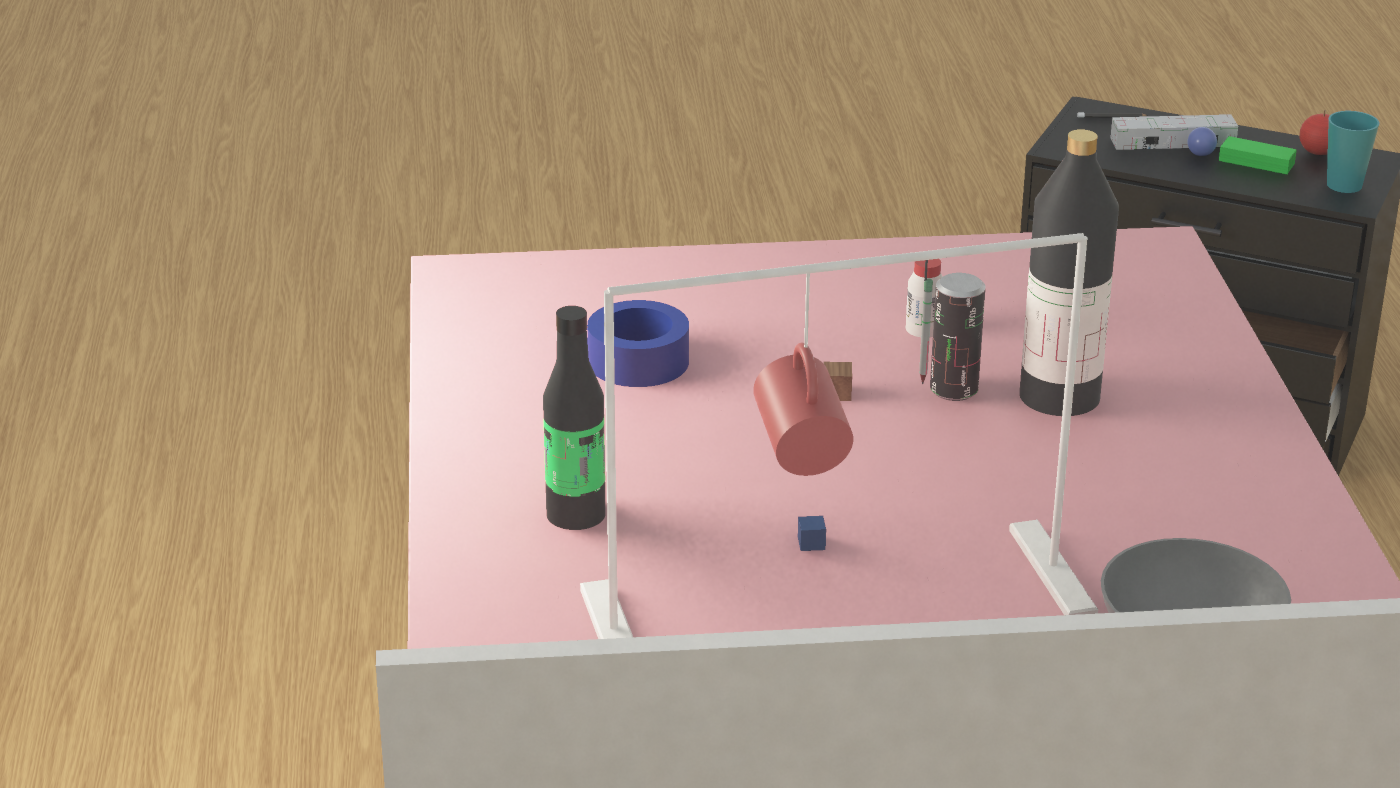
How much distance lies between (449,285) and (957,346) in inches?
24.97

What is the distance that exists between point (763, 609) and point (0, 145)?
3.275 m

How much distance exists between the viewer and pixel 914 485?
2614 mm

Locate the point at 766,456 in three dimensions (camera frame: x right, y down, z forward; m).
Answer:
(0.070, 0.066, 2.662)

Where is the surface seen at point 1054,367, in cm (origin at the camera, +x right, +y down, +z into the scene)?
(37.8, -2.8, 270.8)

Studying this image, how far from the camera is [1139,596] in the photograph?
240.7cm

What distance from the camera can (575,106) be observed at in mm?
5426

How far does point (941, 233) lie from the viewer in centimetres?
491.4

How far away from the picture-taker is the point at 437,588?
8.036 feet

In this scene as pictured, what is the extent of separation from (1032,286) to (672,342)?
1.299ft

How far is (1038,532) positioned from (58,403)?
2.321m

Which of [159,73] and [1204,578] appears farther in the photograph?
[159,73]

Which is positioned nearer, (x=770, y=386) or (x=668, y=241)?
(x=770, y=386)

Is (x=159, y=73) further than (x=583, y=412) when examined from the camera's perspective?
Yes

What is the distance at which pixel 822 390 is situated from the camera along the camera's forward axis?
7.512 ft

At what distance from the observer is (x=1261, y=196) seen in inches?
155.59

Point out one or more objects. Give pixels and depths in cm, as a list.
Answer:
- bottle (1053, 277): 265.8 cm
- block (841, 378): 274.7 cm

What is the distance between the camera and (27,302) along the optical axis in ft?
15.263
